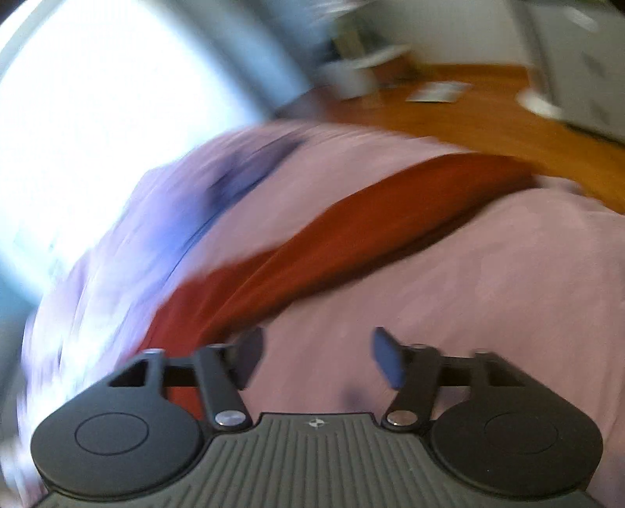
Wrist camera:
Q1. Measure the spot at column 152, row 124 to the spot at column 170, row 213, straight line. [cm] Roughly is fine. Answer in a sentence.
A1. The 3D distance between the spot at column 152, row 124 and the spot at column 170, row 213 comes to 168 centimeters.

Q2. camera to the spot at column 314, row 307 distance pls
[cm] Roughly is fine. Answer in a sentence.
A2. Along the camera's viewing axis, the spot at column 314, row 307 is 26 centimeters out.

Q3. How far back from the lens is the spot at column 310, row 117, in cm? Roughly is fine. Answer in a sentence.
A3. The camera is separated from the spot at column 310, row 117 by 225 centimeters.

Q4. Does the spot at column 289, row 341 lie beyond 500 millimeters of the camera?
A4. No.

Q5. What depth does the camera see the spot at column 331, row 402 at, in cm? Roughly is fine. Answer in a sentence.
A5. Seen from the camera, the spot at column 331, row 402 lies at a depth of 19 centimeters.

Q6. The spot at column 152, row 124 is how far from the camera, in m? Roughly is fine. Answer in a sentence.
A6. The distance from the camera to the spot at column 152, row 124 is 1.70 meters.

